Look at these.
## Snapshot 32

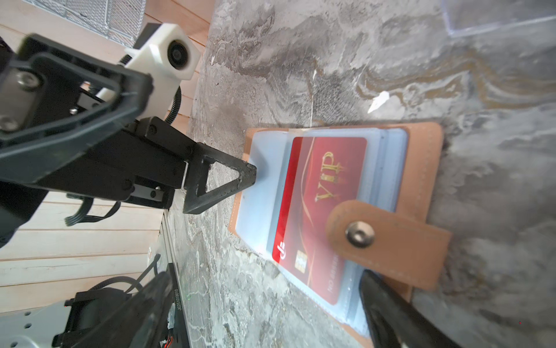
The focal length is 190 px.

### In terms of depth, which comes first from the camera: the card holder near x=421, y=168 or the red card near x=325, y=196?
the card holder

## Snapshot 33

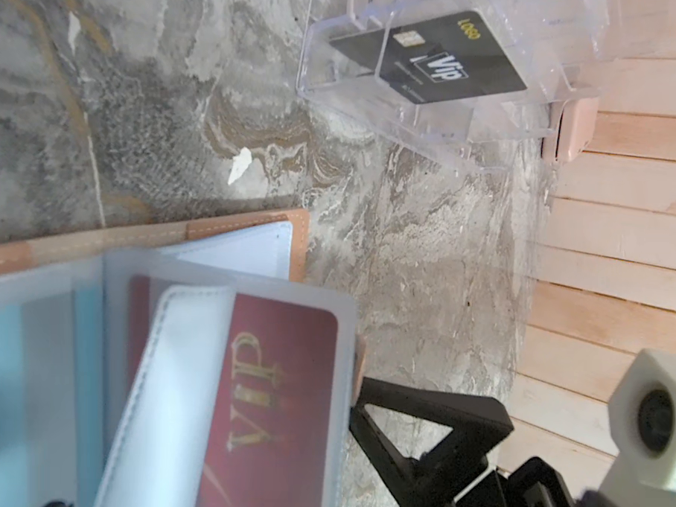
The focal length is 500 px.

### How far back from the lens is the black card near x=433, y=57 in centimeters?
around 18.9 centimetres

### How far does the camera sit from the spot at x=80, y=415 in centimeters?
around 12.5 centimetres

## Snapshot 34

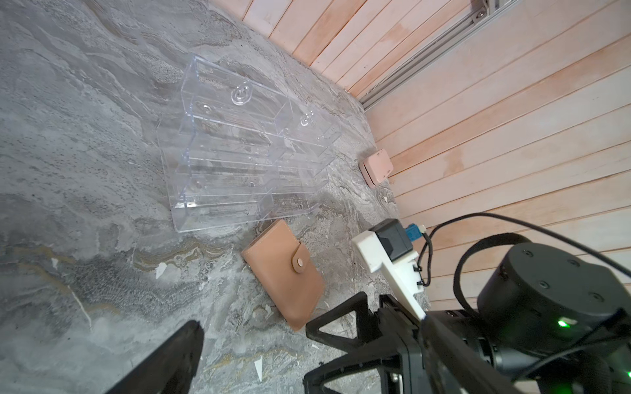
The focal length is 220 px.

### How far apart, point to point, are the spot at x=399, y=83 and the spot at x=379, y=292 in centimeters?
around 60.2 centimetres

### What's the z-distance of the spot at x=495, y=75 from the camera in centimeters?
around 56.7 centimetres

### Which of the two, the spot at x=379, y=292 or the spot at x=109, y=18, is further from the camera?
the spot at x=379, y=292

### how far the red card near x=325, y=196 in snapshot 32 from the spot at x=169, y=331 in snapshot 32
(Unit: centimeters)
around 36.3 centimetres

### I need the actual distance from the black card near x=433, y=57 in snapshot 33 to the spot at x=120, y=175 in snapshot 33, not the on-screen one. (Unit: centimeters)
around 12.3 centimetres

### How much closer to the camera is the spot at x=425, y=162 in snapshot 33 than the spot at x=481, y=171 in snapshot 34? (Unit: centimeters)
31.0 centimetres

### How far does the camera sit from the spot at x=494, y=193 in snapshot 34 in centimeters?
around 57.6 centimetres

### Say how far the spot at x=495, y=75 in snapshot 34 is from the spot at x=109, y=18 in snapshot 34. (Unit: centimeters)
around 77.2 centimetres

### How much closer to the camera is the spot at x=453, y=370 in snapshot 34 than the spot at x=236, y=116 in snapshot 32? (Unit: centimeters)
19.4 centimetres

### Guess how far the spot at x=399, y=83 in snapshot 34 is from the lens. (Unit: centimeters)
around 70.0 centimetres

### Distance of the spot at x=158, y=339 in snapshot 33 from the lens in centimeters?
around 11.3 centimetres

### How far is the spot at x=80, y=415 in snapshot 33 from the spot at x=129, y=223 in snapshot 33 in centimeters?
around 4.6 centimetres

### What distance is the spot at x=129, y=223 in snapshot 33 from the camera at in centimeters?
around 12.8 centimetres

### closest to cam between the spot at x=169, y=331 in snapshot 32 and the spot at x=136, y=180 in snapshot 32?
the spot at x=136, y=180 in snapshot 32

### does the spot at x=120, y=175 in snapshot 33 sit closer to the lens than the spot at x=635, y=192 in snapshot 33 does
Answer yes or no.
yes

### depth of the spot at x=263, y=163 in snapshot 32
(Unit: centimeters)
around 17.1 centimetres

